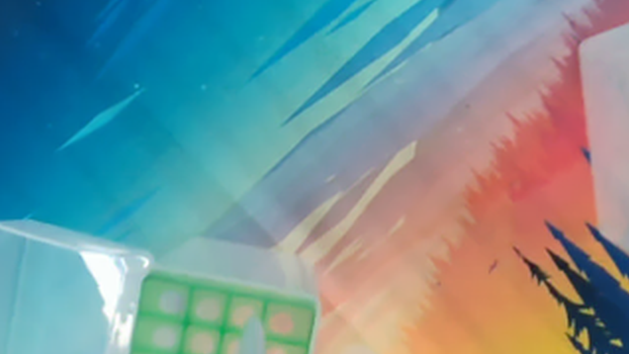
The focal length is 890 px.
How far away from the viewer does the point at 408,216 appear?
0.553 metres

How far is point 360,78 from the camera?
0.545m

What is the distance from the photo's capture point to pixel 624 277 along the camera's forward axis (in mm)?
555

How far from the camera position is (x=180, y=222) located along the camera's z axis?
0.554m

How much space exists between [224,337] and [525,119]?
9.32 inches

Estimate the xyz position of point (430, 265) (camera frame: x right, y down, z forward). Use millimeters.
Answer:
(71, 54, 555)

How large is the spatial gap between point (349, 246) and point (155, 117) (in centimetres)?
14.4

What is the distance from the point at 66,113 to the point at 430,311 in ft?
0.843

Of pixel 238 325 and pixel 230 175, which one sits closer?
pixel 238 325

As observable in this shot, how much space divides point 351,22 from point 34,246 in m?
0.240

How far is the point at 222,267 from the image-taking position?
0.557 metres

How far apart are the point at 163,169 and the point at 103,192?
0.133 ft

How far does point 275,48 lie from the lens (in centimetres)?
54.4

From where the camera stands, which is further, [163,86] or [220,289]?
[163,86]

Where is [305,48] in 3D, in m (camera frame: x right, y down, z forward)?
(-0.005, -0.079, 0.544)

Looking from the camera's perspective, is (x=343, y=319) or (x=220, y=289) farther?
(x=343, y=319)

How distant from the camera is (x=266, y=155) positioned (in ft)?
1.804

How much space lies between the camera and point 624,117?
466 mm

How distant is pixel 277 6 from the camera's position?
0.542 metres

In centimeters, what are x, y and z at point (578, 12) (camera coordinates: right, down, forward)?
(15.7, -9.8, 54.1)

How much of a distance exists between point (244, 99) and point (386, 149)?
93mm
